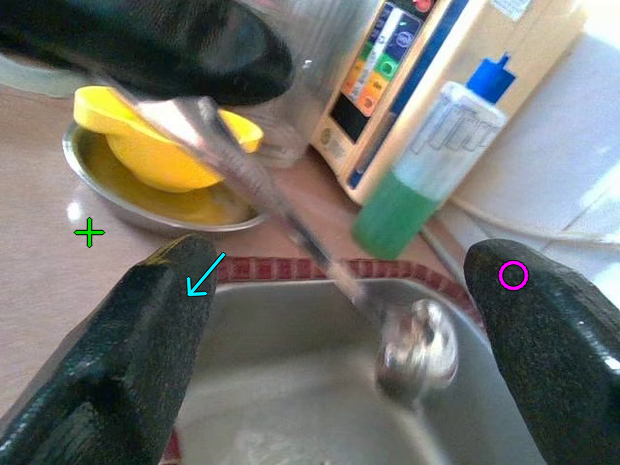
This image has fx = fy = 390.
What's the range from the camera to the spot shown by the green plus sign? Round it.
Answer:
25 centimeters
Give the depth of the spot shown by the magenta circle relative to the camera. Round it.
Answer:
8 centimeters
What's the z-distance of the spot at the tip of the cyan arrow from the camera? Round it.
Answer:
8 centimeters
